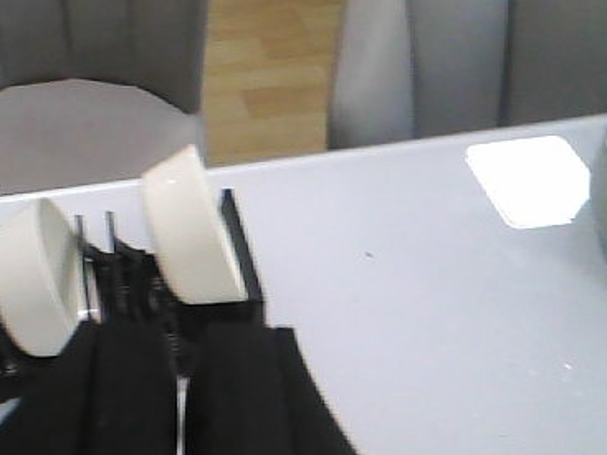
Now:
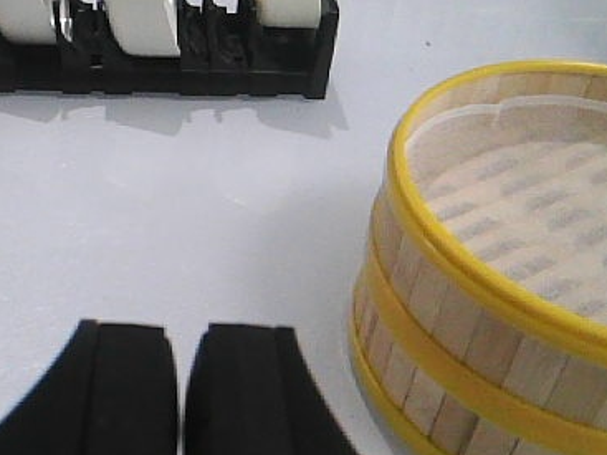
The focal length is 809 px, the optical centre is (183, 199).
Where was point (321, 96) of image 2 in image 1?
hidden
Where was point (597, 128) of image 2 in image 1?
out of view
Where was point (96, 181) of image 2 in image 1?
out of view
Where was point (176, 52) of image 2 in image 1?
hidden
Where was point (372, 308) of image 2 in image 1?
out of view
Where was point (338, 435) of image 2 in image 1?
on the gripper
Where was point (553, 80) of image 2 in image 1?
out of view
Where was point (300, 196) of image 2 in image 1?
out of view
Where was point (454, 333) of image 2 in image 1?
out of view
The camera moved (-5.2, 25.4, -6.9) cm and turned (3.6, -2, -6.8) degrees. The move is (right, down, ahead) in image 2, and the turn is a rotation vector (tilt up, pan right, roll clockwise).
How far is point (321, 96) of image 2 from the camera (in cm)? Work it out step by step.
In image 1: hidden, so can't triangulate
Estimated depth: about 67.0 cm
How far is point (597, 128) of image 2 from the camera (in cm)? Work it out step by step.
In image 1: out of view, so can't triangulate
Estimated depth: about 46.7 cm
